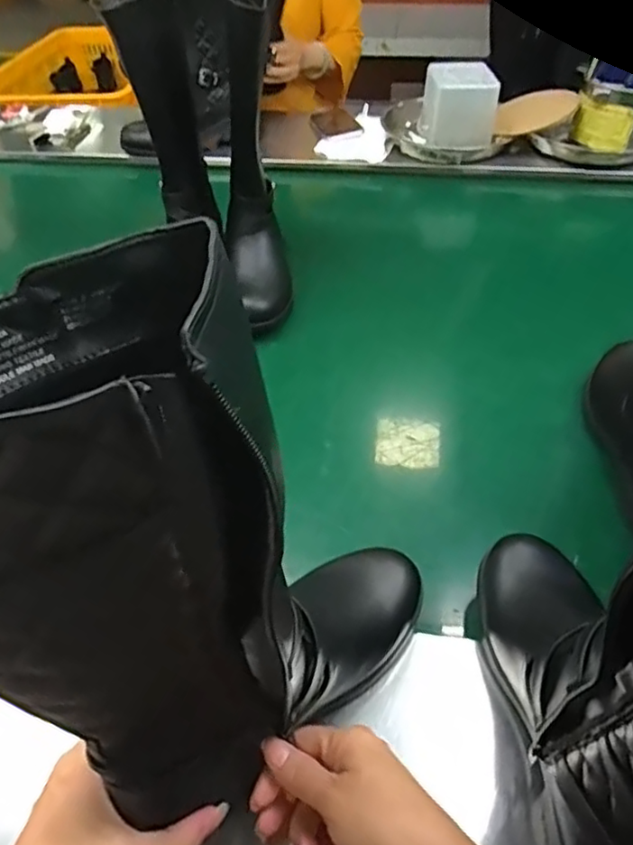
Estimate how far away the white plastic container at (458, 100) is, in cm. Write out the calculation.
Opposite edges: (458, 61), (458, 150)
Real span ~ 15.1 cm
Span in pixels = 150 - 61 = 89 px
Focal length ~ 610 px
Distance from the camera = focal length * real span / span in pixels = 610 * 15.1 / 89 = 103.5 cm
